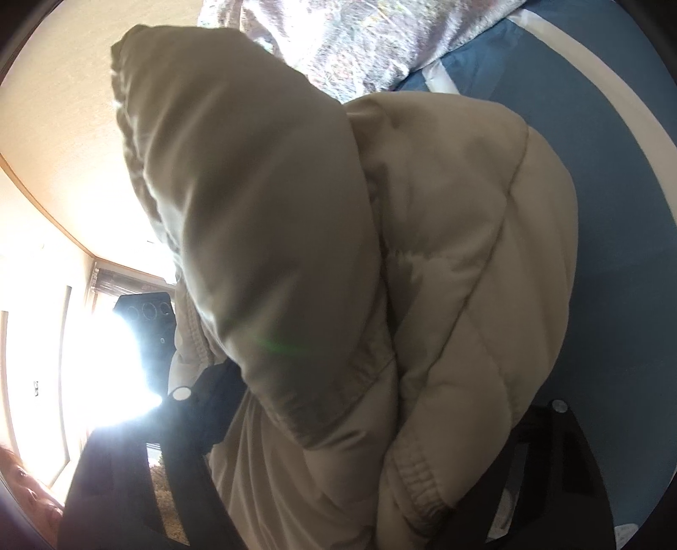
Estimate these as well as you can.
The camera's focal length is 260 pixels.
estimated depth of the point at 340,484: 5.9cm
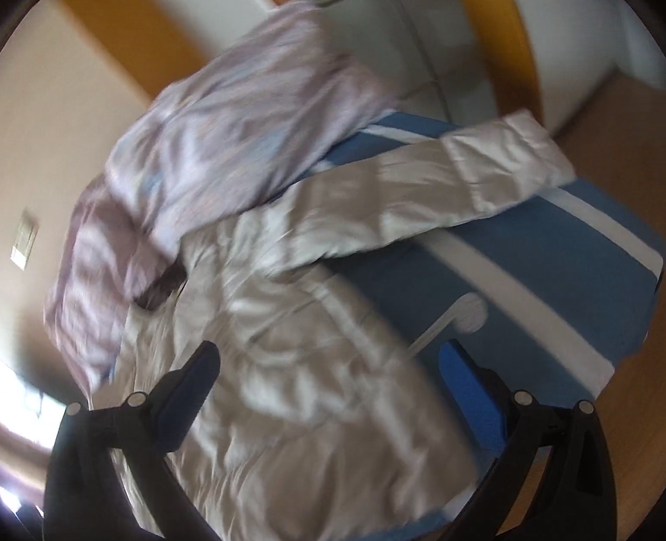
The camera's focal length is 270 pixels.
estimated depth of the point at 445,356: 10.4cm
